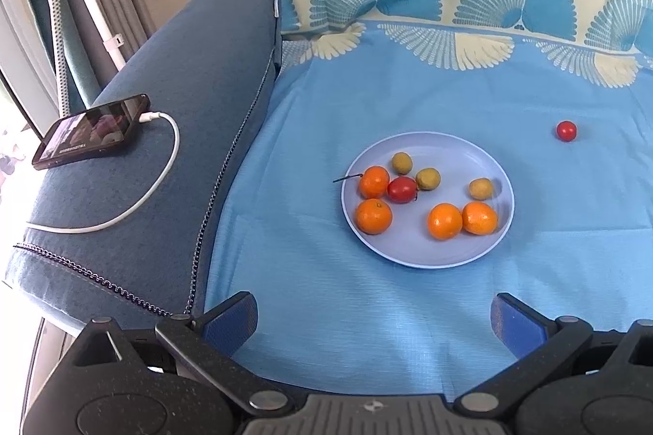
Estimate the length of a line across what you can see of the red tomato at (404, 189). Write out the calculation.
Actual span ≈ 3.3 cm
Opposite edges: (387, 189), (416, 189)
Span in the image = 416 − 387 = 29 px
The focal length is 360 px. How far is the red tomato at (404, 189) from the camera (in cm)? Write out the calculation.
Depth = focal length × actual span / span in the image = 360 × 3.3 / 29 = 41.0 cm
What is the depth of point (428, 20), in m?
0.634
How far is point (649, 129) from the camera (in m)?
0.484
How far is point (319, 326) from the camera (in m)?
0.331
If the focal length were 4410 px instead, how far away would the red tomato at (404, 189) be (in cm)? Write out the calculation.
Depth = focal length × actual span / span in the image = 4410 × 3.3 / 29 = 501.8 cm
